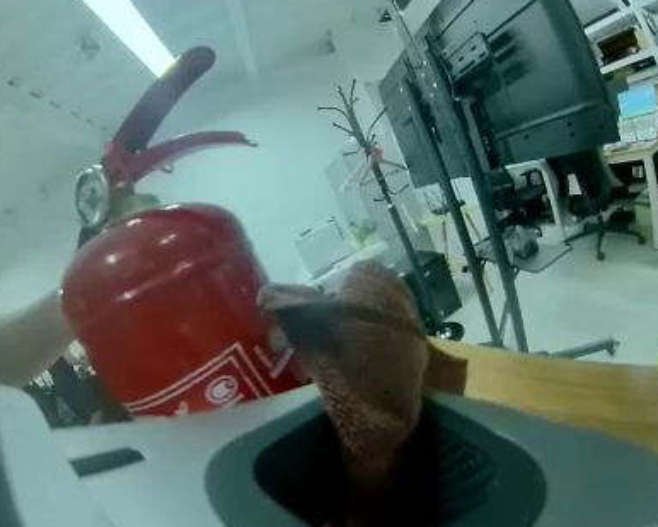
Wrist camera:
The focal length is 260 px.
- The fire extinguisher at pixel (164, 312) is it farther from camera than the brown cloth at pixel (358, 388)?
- yes
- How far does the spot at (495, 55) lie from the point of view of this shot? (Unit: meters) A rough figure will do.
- That's 0.54 meters.
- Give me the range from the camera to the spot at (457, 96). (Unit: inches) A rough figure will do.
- 26 inches or so.
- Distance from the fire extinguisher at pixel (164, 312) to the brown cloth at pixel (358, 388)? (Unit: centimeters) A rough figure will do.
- ~9 centimeters
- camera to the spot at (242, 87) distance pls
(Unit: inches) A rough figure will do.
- Roughly 91 inches.
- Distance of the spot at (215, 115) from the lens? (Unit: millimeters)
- Its depth is about 2310 millimeters.
